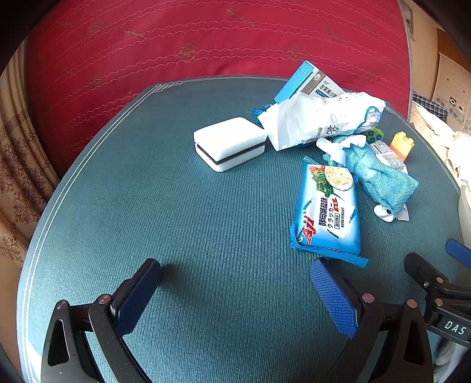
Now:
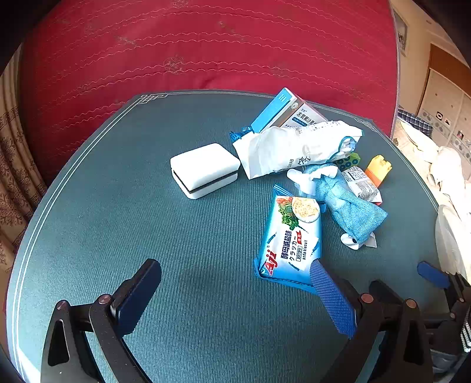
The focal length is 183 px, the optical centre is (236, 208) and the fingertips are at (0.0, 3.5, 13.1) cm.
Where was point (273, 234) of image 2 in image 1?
[309, 200]
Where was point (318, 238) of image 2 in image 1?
[354, 206]
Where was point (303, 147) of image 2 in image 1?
[331, 116]
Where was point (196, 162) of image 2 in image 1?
[221, 134]
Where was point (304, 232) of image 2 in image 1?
[340, 199]
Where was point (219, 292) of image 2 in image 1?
[253, 268]
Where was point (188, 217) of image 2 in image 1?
[216, 190]
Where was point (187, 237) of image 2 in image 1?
[216, 209]
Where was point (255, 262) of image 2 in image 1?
[292, 230]
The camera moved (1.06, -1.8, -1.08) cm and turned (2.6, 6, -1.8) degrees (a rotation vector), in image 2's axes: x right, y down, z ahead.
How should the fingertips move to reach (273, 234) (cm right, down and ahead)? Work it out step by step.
Match in image 1: (309, 200)
Lens distortion: small
Corrected for the turn = (309, 200) rotated by (-2.6, -6, 1.8) degrees = (288, 210)
Parallax in y = 210 − 234 = -24 px
Pixels from centre = 210 − 208 = 2 px
Depth = (focal length × move down − pixels from centre × move ahead) ÷ parallax = (183 × (-1.8) − 2 × (-1.08)) ÷ (-24) = (-329.4 − (-2.16)) ÷ (-24) = -327.24 ÷ (-24) = 13.6 cm
Right of the camera = (x − centre x) × depth ÷ focal length = (273 − 236) × 13.6 ÷ 183 = 2.7 cm
Down from the camera = (y − centre y) × depth ÷ focal length = (234 − 208) × 13.6 ÷ 183 = 1.9 cm
From the fingertips = (right, down, depth) − fingertips = (2.7, 1.9, 13.6) − (0.0, 3.5, 13.1) = (2.7, -1.6, 0.5) cm
Is that point where the fingertips would close? maybe
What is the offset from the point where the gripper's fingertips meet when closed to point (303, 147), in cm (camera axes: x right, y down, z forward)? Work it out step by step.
Match in image 1: (331, 116)
Lens distortion: too large to triangulate
Depth by eye ≈ 15.6 cm
Right of the camera ≈ 6.3 cm
Down from the camera ≈ -5.7 cm
From the fingertips = (right, down, depth) − fingertips = (6.3, -5.7, 15.6) − (0.0, 3.5, 13.1) = (6.3, -9.2, 2.5) cm
Is that point where the fingertips would close? no
